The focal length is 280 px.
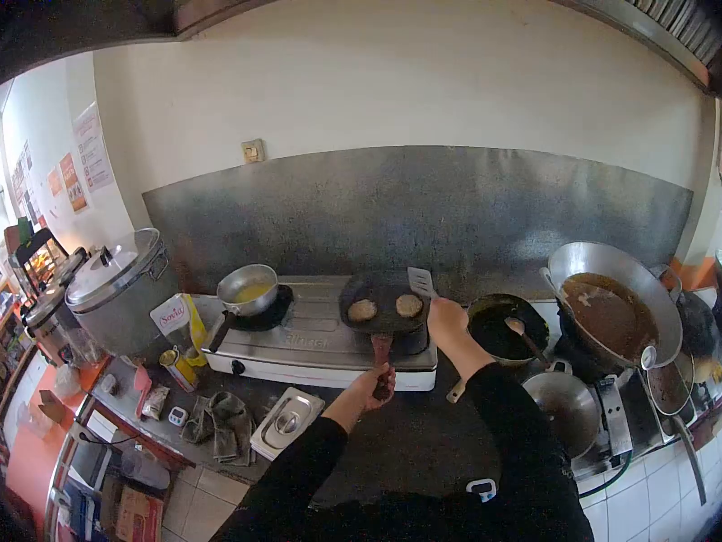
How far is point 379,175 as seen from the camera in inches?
35.27

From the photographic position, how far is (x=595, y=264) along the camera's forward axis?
719 mm

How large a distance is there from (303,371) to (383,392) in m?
0.313

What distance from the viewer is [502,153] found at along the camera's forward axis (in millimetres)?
758

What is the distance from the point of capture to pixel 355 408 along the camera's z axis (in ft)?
1.474

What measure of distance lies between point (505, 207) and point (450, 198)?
0.687 ft

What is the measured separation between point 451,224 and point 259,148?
72.4 cm

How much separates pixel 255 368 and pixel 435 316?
0.536 meters

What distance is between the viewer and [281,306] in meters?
0.862

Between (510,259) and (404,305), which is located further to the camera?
(510,259)

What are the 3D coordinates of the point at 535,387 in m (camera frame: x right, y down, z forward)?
(0.459, 0.308, 0.577)

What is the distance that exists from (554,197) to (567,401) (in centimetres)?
69.5

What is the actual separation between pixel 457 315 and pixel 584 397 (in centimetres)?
49.3

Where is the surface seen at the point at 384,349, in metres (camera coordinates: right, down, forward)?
(0.052, 0.178, 0.612)

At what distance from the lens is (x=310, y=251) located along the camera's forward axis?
1.077m

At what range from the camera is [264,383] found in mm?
729

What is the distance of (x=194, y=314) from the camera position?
785mm

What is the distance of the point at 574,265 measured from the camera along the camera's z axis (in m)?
0.707

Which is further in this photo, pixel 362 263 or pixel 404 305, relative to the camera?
pixel 362 263

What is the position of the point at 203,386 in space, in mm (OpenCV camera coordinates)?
(-500, 366, 725)
